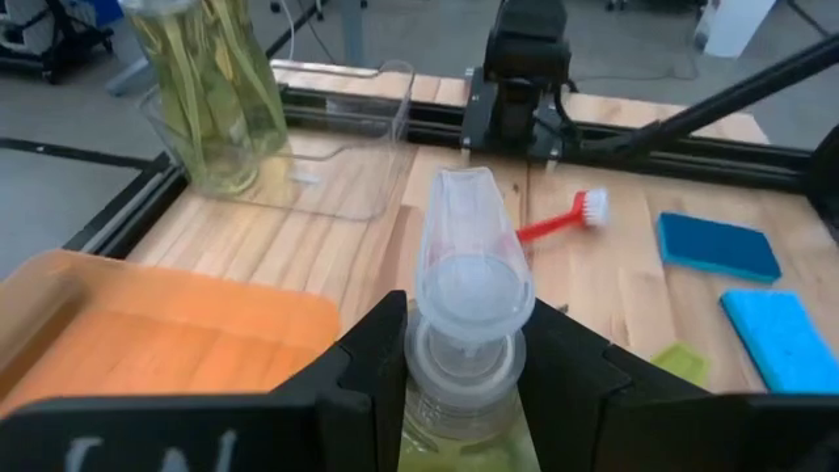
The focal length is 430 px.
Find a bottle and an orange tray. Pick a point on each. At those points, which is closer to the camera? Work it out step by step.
Bottle: at (464, 430), depth ~ 9.3 cm
Orange tray: at (121, 328), depth ~ 36.0 cm
Depths: 9.3 < 36.0
Closer: bottle
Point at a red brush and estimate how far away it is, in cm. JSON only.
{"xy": [590, 209], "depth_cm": 43.7}
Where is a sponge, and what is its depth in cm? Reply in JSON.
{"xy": [788, 349], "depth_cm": 34.9}
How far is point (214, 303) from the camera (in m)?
0.339
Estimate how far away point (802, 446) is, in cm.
3.4
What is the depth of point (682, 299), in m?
0.399
